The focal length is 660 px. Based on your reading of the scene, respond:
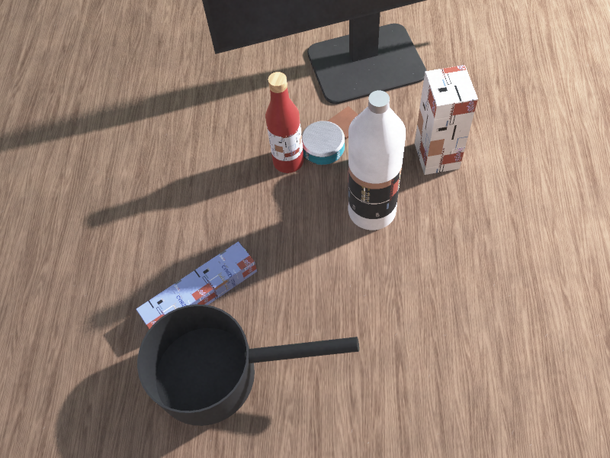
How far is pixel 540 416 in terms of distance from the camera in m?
1.02

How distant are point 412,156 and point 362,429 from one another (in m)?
0.52

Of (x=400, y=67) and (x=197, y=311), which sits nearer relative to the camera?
(x=197, y=311)

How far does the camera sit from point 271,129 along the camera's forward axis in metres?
1.16

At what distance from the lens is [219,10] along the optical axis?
1.16 meters

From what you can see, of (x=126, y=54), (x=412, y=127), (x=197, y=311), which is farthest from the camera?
(x=126, y=54)

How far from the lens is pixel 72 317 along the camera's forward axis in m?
1.15

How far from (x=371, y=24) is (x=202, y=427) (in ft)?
2.68

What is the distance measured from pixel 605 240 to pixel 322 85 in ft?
2.02

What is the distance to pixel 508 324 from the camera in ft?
3.60

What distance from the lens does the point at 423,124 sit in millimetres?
1182

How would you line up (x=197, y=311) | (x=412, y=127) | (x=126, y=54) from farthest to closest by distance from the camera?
(x=126, y=54)
(x=412, y=127)
(x=197, y=311)

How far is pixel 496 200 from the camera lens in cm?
121.2

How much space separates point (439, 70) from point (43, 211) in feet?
2.54

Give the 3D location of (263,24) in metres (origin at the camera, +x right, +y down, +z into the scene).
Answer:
(-0.076, -0.376, 1.211)

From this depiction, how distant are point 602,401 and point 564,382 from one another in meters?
0.06

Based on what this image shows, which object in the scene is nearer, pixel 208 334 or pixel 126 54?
pixel 208 334

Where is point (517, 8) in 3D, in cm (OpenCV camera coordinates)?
(46.5, -48.3, 144.3)

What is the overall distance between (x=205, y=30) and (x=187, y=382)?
2.601ft

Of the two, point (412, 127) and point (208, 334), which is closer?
point (208, 334)

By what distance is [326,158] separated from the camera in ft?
4.10

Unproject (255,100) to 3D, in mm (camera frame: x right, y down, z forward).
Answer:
(-103, -265, 1359)

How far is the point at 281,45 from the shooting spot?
1.43 m
